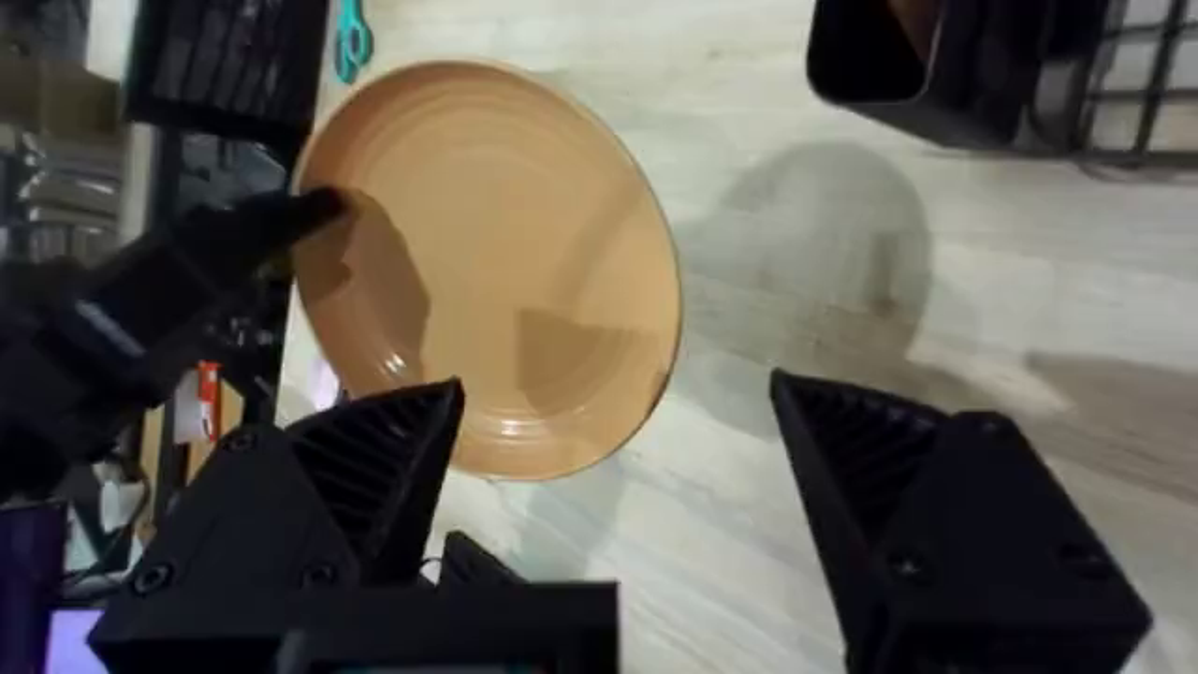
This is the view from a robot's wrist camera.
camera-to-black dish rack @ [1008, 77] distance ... 277 mm
